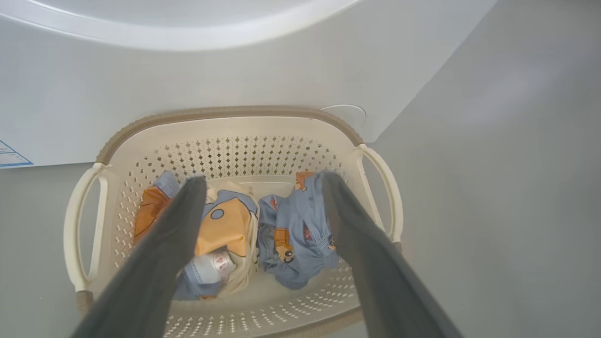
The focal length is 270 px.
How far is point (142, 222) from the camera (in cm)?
31.8
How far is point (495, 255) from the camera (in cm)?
42.8
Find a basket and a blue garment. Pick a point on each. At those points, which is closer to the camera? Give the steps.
Basket: pixel (246, 145), depth ≈ 37.2 cm
Blue garment: pixel (295, 240), depth ≈ 29.9 cm
Comparison: 29.9 < 37.2
Answer: blue garment
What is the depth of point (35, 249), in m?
0.337
